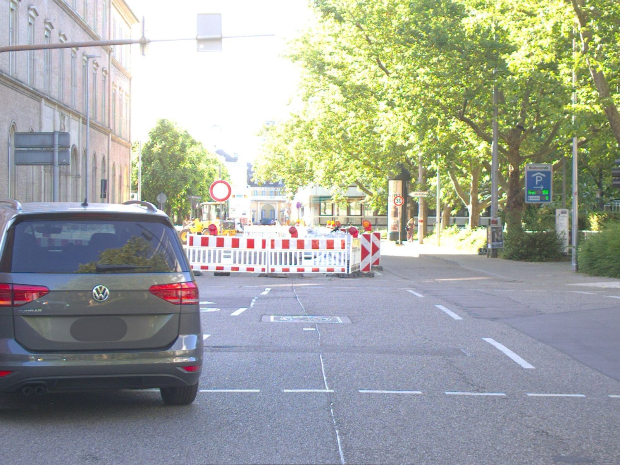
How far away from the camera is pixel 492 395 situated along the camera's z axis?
11523mm

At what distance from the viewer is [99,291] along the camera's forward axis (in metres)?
9.19

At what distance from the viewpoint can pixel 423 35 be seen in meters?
48.8

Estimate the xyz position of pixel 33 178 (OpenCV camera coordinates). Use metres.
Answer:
(-9.50, -1.85, 45.61)

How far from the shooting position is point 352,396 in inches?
438

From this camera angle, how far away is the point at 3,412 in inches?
373

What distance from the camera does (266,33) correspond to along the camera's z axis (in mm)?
30154

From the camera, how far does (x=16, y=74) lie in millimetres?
41773

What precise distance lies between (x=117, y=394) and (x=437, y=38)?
41319mm

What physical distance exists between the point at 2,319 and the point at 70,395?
0.71m

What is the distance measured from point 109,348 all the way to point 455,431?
251cm

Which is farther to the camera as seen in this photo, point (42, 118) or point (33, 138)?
point (42, 118)

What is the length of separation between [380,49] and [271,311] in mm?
37329

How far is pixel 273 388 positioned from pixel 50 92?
38.2 meters

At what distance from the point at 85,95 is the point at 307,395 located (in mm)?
48250

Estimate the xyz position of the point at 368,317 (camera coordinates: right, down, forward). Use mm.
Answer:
(850, 1230, 19225)

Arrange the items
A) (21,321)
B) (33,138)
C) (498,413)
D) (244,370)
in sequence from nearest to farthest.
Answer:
(21,321) → (498,413) → (244,370) → (33,138)

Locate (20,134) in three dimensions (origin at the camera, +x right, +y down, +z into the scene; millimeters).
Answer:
(-9460, -3189, 43311)

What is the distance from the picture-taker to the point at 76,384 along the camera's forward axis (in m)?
9.05

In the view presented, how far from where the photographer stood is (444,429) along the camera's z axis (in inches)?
375

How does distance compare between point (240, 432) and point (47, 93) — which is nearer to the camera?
point (240, 432)

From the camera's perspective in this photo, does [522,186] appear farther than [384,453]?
Yes

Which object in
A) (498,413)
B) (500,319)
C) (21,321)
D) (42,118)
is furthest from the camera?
(42,118)
